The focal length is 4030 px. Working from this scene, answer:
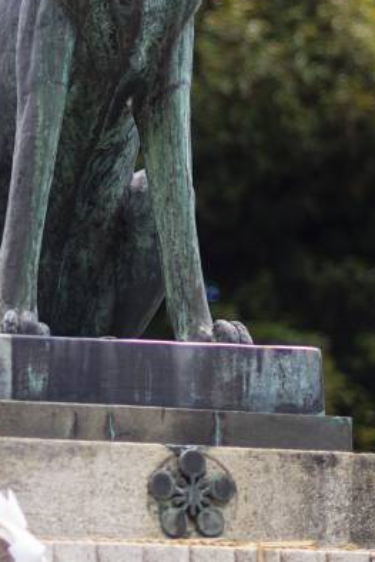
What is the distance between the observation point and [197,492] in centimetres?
1061

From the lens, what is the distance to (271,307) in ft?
97.1

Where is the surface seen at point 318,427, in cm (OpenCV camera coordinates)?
(36, 40, 1110)

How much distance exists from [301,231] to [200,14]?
3332 mm

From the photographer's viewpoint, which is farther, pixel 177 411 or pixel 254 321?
pixel 254 321

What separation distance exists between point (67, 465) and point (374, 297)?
64.7 ft

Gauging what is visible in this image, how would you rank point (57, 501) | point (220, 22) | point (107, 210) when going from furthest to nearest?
point (220, 22) > point (107, 210) > point (57, 501)

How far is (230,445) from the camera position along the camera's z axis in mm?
10840

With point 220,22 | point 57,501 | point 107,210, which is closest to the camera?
point 57,501

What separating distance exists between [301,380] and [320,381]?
0.72 feet

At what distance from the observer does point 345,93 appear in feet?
91.2

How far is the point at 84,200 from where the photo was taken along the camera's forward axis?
492 inches

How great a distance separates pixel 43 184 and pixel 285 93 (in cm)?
1628

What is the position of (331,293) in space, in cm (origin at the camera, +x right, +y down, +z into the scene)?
(107, 9, 3005)

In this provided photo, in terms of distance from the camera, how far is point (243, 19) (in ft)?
89.9

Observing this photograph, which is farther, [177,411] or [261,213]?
[261,213]

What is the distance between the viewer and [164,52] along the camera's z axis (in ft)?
38.8

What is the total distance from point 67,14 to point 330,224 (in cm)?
1899

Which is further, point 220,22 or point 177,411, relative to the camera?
point 220,22

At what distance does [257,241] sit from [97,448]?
65.2 ft

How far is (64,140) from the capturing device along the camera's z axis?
12083 millimetres

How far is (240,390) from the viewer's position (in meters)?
11.0

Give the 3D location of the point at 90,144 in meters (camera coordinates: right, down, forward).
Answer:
(-0.29, -0.41, 12.15)
